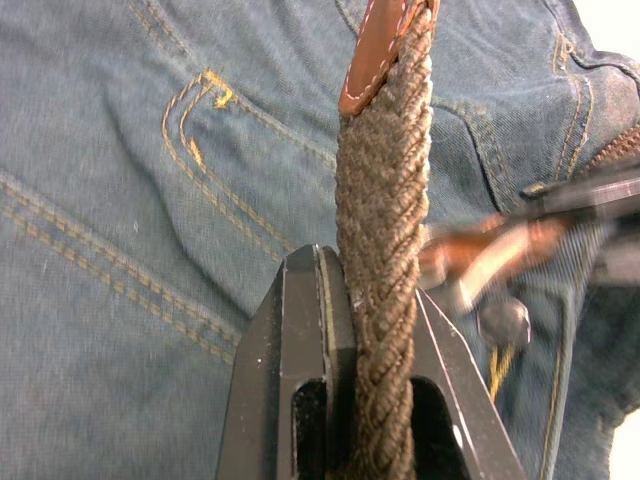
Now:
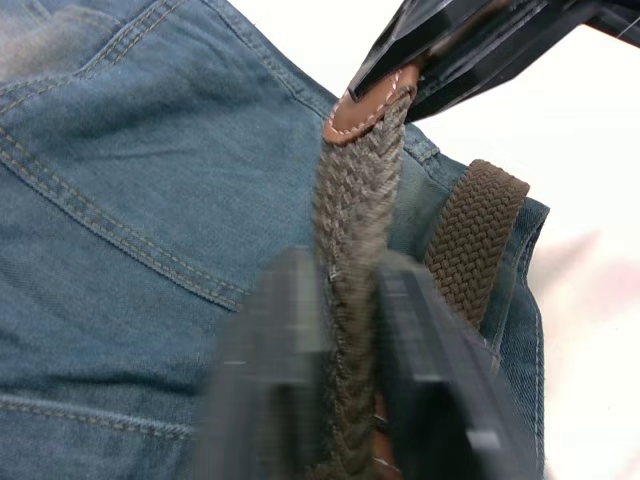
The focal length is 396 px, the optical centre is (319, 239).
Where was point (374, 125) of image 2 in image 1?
moved
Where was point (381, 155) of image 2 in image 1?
moved
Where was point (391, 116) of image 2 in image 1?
moved
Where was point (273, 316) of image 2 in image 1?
on the gripper
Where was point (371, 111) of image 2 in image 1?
moved
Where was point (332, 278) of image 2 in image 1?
on the gripper
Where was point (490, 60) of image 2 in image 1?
out of view
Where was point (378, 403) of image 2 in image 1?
on the gripper
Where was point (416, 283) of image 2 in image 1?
on the gripper
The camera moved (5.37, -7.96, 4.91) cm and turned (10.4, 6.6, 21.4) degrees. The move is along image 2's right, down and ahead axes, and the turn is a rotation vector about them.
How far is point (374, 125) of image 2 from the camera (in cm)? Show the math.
Match in image 1: it moved, so can't triangulate
Depth by eye ≈ 9.0 cm
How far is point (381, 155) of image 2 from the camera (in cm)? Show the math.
Match in image 1: it moved, so can't triangulate
Depth by eye ≈ 8.7 cm
